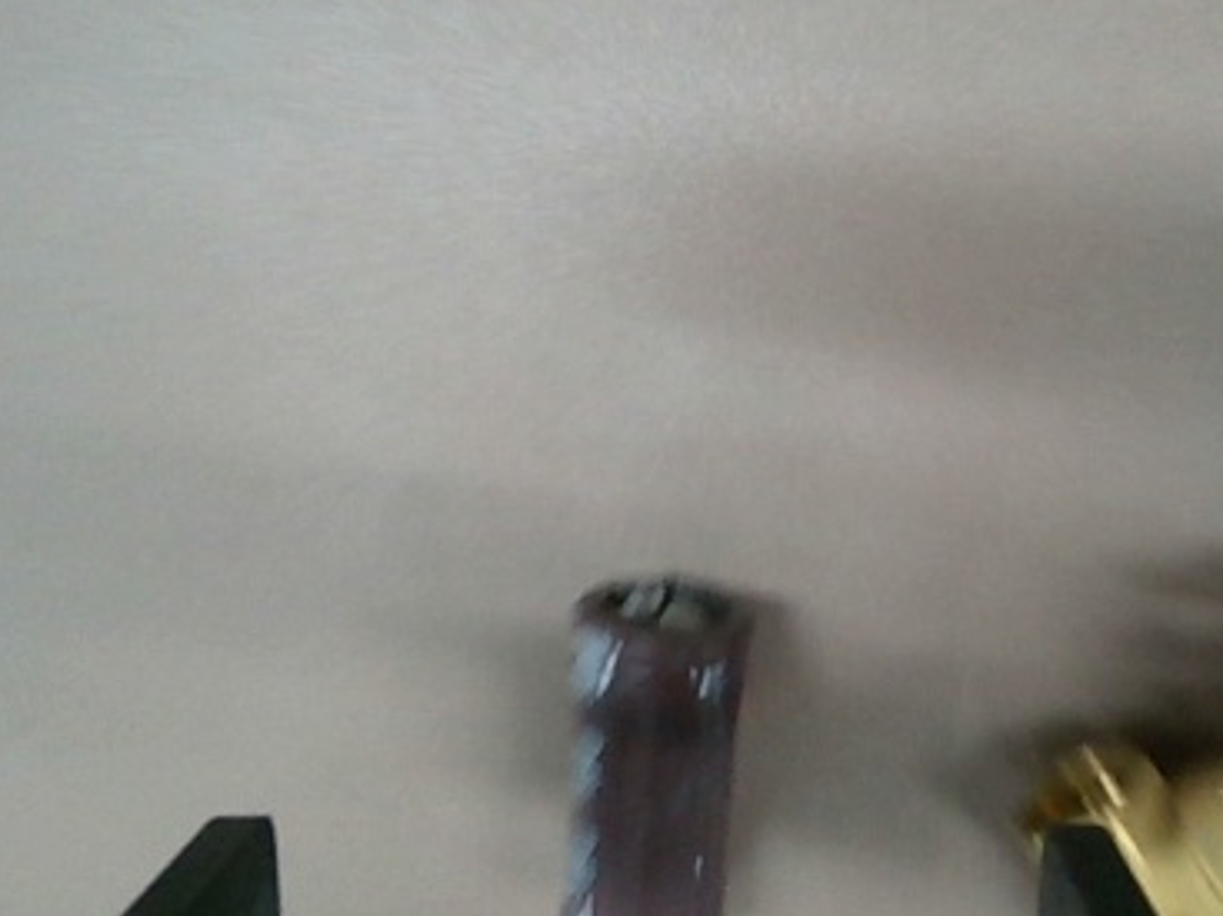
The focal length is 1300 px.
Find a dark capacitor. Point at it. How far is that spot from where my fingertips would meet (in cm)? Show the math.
Where the fingertips would meet: pixel (659, 892), depth: about 16.4 cm
Dark capacitor: pixel (658, 784), depth: about 20.3 cm
Forward = object depth - fingertip depth = 20.3 - 16.4 = 3.9 cm
Right of the fingertips: about -0.3 cm
Down from the fingertips: about -0.2 cm
Total distance = sqrt(forward^2 + right^2 + down^2) = sqrt(3.9^2 + (-0.3)^2 + (-0.2)^2) = 3.9 cm
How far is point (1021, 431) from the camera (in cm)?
21.3
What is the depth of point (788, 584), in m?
0.220
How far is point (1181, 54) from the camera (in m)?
0.202
